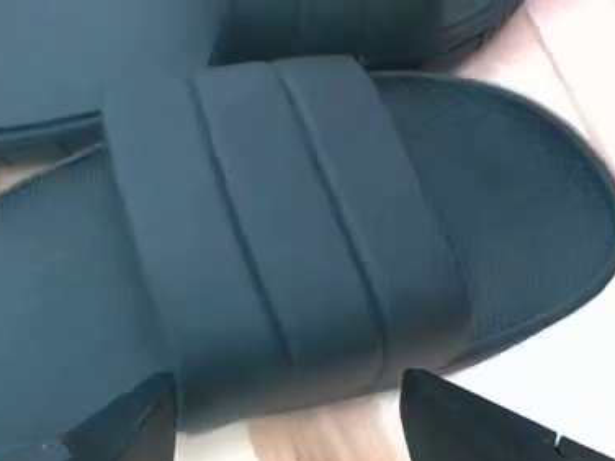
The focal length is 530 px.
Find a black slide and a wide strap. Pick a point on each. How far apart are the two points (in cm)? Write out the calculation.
Black slide: pixel (327, 226), depth ~ 11.3 cm
Wide strap: pixel (301, 277), depth ~ 10.9 cm
Difference across the image ~ 1.2 cm
Depth difference = 11.3 - 10.9 = 0.4 cm
Straight-line distance = sqrt(difference across the image**2 + depth difference**2) = sqrt(1.2**2 + 0.4**2) = 1.3 cm
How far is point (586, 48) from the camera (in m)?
0.172
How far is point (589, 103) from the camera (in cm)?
16.7
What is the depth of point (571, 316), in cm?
15.0
